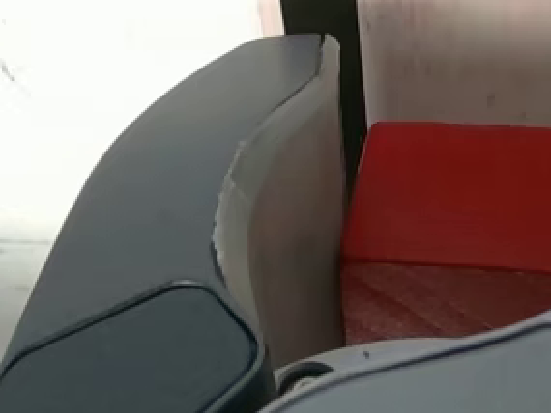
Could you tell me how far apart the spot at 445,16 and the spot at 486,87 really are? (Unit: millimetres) About 22 millimetres
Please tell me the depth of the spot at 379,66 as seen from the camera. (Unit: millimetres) About 180 millimetres
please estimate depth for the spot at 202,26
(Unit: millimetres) About 182 millimetres
